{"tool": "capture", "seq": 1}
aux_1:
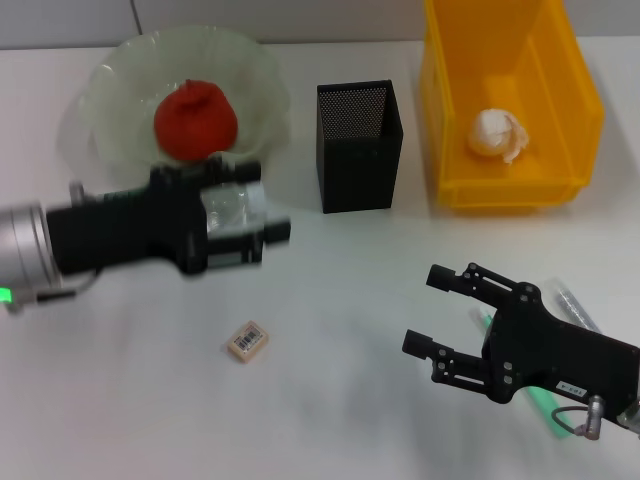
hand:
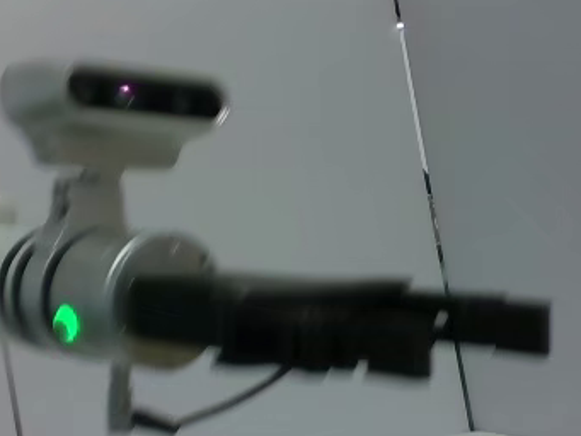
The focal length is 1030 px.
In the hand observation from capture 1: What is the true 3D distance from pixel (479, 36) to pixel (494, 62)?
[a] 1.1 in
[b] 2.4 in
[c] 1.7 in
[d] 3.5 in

[a] 1.1 in

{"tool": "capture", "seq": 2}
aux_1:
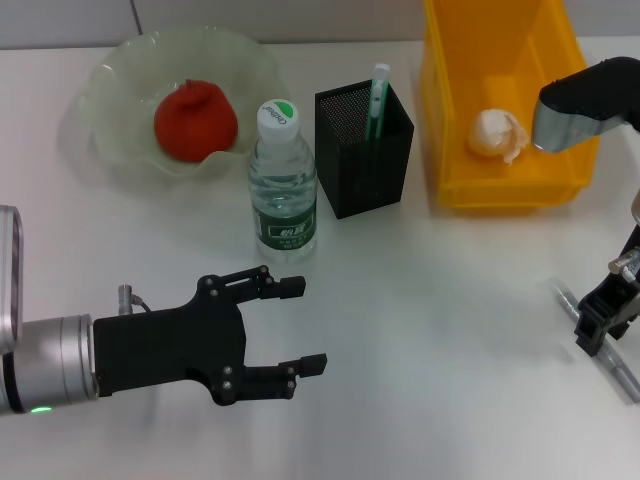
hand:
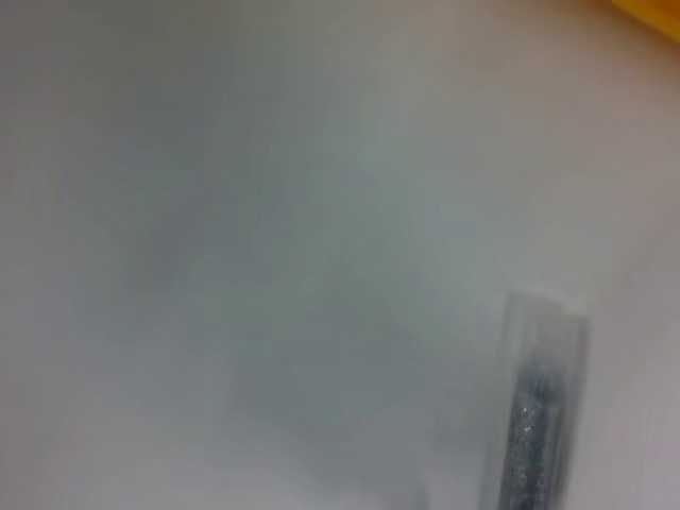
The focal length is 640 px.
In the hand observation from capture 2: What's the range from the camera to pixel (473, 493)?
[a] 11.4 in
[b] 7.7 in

[b] 7.7 in

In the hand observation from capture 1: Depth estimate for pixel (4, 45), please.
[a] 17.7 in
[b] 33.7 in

[b] 33.7 in

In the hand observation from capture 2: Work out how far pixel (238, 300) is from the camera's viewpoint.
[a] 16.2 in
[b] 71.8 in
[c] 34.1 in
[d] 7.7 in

[d] 7.7 in

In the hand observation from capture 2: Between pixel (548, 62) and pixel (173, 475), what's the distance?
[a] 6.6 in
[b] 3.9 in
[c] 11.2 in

[a] 6.6 in

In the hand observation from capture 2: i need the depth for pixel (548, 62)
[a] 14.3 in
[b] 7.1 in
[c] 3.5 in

[b] 7.1 in

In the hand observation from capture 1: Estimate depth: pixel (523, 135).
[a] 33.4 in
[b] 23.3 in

[a] 33.4 in

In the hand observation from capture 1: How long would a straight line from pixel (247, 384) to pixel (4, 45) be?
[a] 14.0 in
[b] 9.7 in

[a] 14.0 in

